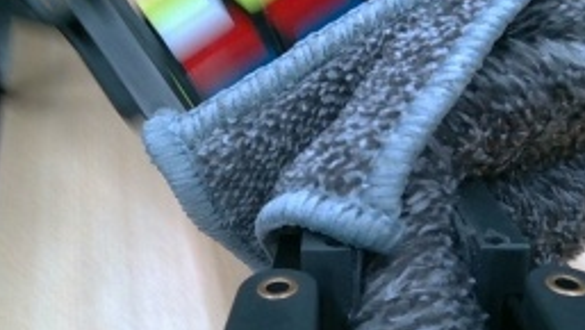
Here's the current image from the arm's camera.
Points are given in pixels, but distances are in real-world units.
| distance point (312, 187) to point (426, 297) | 26 mm |
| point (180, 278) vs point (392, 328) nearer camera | point (392, 328) |
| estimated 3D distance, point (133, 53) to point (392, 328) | 76 mm |
